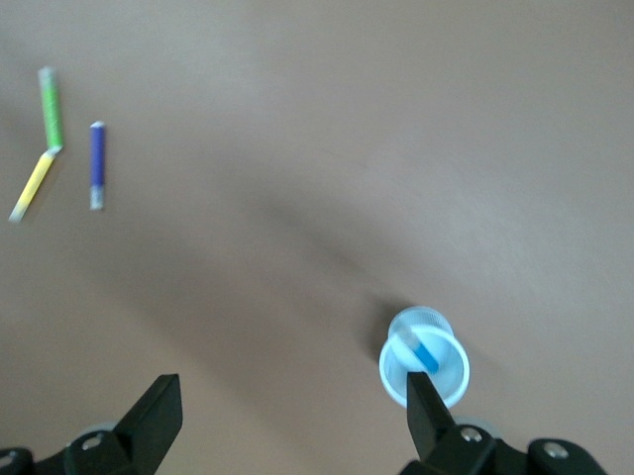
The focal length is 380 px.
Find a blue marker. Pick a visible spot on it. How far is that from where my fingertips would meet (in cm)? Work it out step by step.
Where the fingertips would meet: pixel (294, 378), depth ≈ 16.4 cm
Blue marker: pixel (97, 129), depth ≈ 58.3 cm
Forward = object depth − fingertip depth = 58.3 − 16.4 = 41.9 cm
Right of the fingertips ≈ -32.9 cm
Down from the fingertips ≈ -22.9 cm
Straight-line distance = √(forward² + right² + down²) = √(41.9² + (-32.9)² + (-22.9)²) = 58.0 cm
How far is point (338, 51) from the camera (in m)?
0.498
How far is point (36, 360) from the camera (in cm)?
64.2
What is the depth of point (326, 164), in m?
0.507
